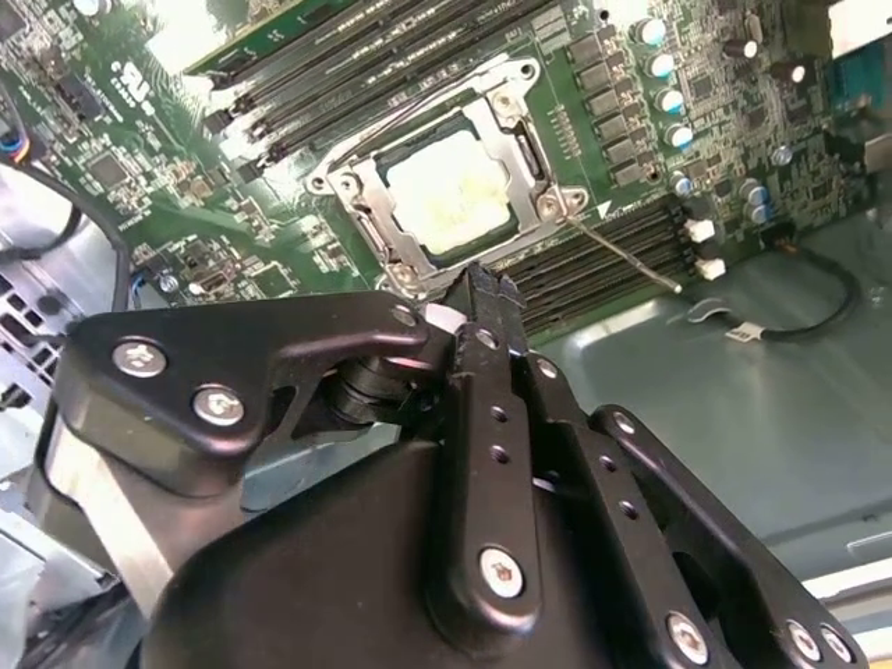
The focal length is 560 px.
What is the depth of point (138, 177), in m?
0.227
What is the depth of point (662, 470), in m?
0.106
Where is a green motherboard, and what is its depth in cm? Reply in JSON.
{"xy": [276, 147], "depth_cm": 21.9}
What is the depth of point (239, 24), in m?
0.197
